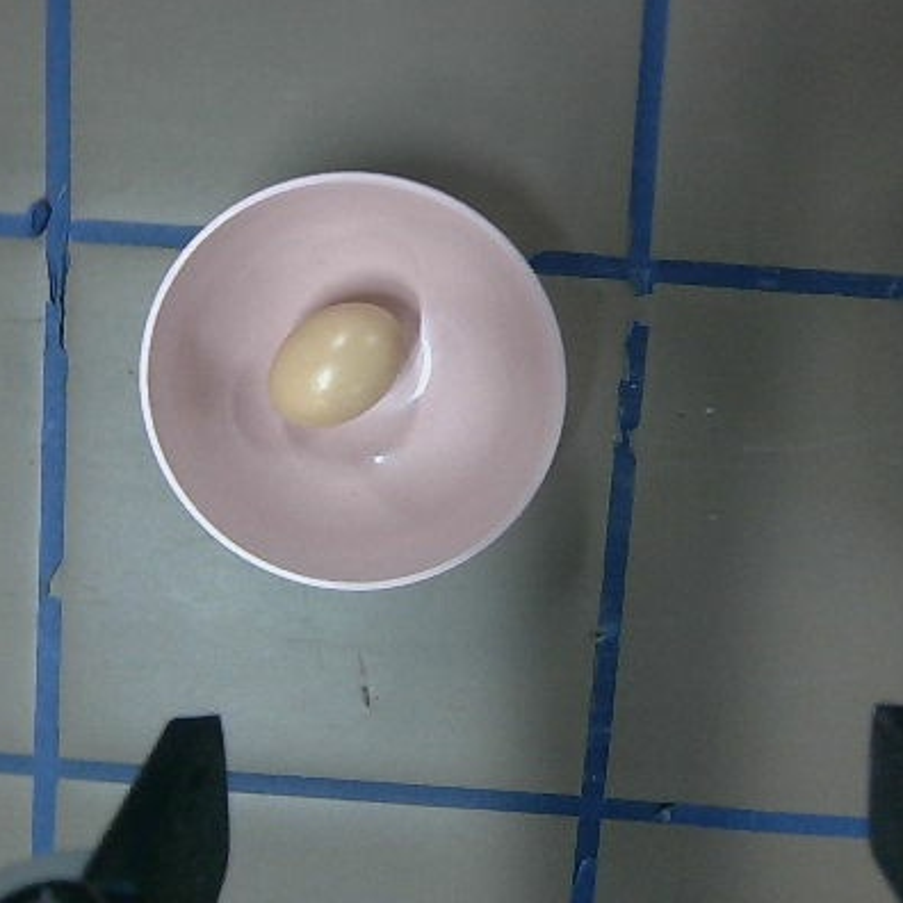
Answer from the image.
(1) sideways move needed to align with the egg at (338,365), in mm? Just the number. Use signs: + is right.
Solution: -59
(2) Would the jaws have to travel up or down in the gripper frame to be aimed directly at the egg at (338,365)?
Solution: up
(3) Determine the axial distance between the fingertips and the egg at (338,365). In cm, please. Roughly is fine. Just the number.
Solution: 24
